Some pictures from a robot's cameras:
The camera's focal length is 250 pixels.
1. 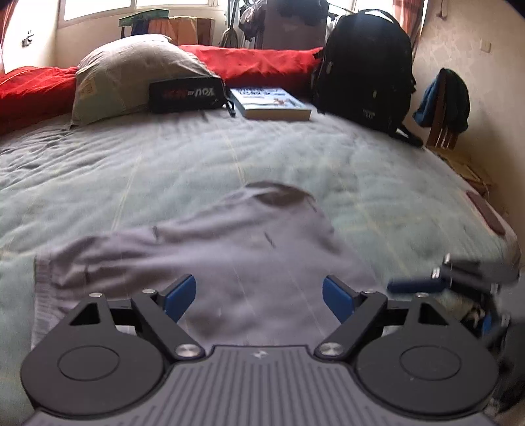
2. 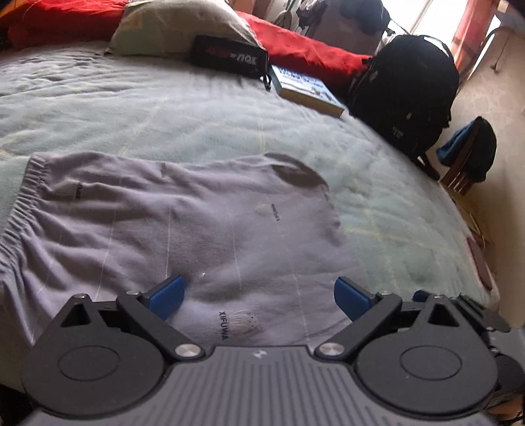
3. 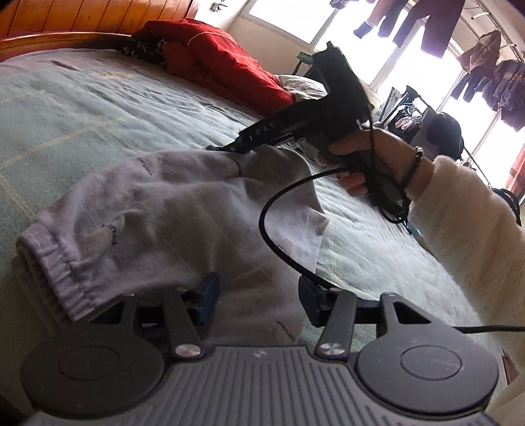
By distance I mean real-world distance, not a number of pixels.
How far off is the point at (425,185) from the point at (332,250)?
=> about 14.2 centimeters
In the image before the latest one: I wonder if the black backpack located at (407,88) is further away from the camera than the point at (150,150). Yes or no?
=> yes
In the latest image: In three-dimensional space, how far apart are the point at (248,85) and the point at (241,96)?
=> about 4.2 centimeters
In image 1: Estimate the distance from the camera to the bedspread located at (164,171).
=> about 33.8 centimeters
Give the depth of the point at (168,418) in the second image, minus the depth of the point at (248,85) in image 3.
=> -65.3 centimeters
